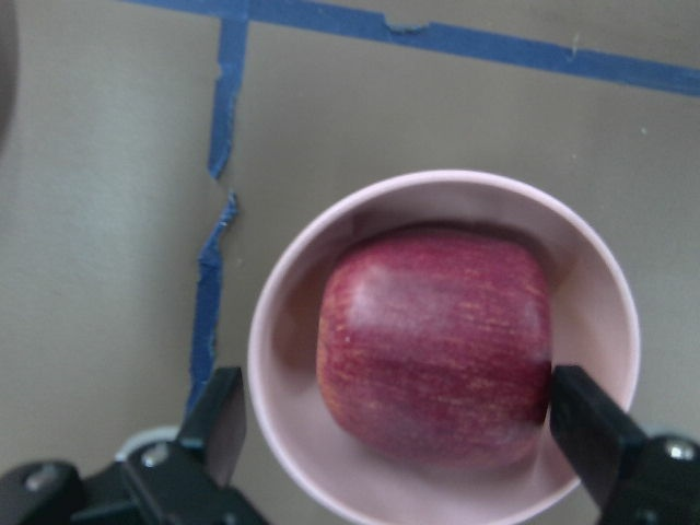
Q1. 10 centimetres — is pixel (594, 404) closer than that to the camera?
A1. no

